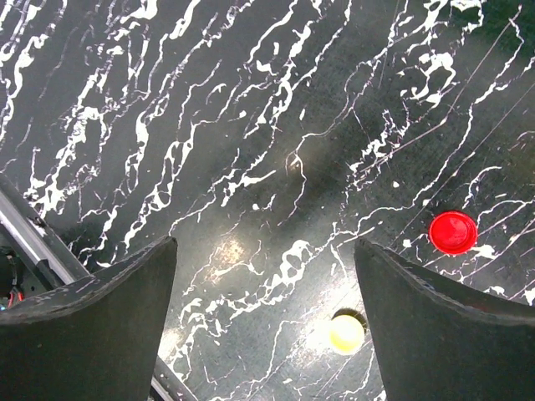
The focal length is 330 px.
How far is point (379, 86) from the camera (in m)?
0.27
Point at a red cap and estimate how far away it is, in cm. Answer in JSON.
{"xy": [452, 230], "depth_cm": 25.0}
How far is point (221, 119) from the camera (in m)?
0.32
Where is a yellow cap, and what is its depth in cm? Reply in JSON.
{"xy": [346, 333], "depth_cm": 27.6}
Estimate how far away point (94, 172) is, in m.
0.38
